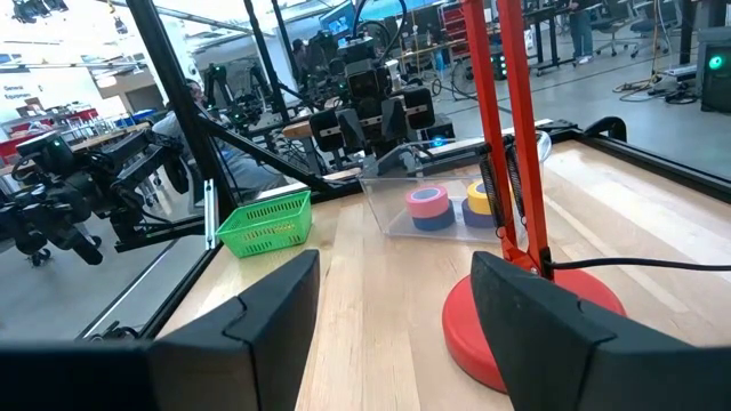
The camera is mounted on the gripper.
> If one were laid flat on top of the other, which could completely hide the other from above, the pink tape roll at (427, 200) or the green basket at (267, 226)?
the green basket
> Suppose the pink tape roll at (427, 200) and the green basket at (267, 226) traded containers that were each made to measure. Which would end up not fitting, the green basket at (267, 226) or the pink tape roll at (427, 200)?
the green basket
